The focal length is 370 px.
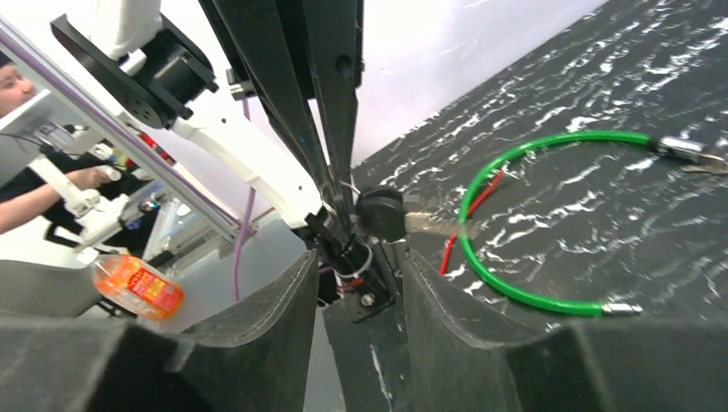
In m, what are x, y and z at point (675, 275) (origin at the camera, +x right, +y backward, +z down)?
(0.308, -0.365, 0.066)

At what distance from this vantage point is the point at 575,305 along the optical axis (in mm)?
385

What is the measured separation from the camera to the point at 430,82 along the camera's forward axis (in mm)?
783

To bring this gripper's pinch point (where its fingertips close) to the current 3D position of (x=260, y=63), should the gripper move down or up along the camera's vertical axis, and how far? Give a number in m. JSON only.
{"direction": "up", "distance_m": 0.080}

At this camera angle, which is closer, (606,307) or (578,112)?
(606,307)

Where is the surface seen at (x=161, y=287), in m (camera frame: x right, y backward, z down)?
(-0.410, -0.747, 0.158)

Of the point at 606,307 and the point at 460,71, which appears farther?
the point at 460,71

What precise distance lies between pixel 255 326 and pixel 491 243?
46.8cm

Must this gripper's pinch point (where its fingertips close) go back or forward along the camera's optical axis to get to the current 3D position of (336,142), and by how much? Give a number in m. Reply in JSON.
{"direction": "forward", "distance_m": 0.030}

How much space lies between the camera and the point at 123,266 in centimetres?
70.5

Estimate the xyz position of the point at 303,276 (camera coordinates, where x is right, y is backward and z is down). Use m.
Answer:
(-0.018, -0.111, 0.020)

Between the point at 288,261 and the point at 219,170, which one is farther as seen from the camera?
the point at 219,170

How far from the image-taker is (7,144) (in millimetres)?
710

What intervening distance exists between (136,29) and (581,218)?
518 millimetres

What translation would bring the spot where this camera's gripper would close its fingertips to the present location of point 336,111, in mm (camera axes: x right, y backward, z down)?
(-11, -23, -65)

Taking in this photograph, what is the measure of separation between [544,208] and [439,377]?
0.48 metres

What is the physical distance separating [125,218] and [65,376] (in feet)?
4.56

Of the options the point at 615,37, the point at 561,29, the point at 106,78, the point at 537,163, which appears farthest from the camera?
the point at 561,29

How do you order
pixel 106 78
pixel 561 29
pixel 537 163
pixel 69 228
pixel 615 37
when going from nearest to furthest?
pixel 106 78, pixel 537 163, pixel 615 37, pixel 561 29, pixel 69 228

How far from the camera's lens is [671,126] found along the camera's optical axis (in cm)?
47.7

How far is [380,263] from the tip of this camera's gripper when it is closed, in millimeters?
430

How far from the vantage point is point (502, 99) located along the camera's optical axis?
0.69 metres

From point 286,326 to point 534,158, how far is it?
0.56 metres

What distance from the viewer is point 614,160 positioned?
48.8 cm

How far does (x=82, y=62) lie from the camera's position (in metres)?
0.35

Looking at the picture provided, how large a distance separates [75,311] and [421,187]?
7.095ft

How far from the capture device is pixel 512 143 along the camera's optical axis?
60.6cm
